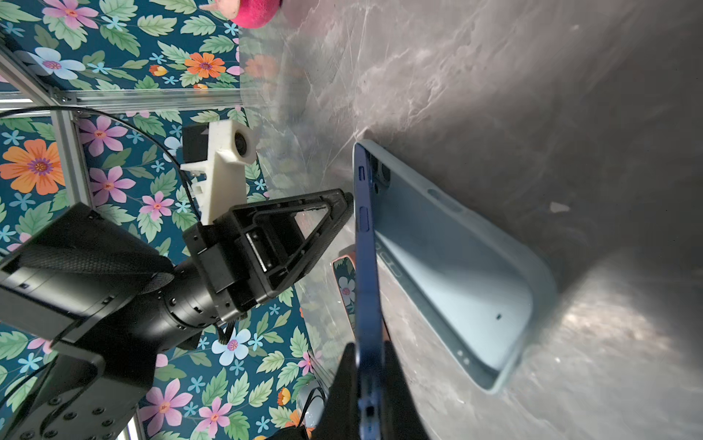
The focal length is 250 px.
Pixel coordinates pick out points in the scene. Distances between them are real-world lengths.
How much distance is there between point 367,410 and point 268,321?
2.368ft

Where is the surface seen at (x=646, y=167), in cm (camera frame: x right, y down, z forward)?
(7.8, -1.2, 6.9)

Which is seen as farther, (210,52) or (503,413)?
(210,52)

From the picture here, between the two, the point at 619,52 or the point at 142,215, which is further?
the point at 142,215

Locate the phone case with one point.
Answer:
(456, 267)

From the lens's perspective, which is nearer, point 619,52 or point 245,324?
point 619,52

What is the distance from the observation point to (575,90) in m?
0.078

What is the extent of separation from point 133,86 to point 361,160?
0.784 meters

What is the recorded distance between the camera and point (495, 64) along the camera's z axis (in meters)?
0.097

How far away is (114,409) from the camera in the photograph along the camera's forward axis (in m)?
0.175

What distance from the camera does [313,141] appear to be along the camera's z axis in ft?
0.944

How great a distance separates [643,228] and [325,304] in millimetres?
402

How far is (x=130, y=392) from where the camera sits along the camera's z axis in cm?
17.7

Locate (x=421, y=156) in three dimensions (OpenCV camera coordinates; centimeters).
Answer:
(3.2, -3.1, 14.2)

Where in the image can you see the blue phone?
(365, 248)

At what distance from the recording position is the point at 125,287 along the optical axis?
171 millimetres

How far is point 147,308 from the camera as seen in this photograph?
0.185 meters

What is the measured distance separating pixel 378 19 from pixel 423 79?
0.052 meters

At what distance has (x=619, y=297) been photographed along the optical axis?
81 millimetres
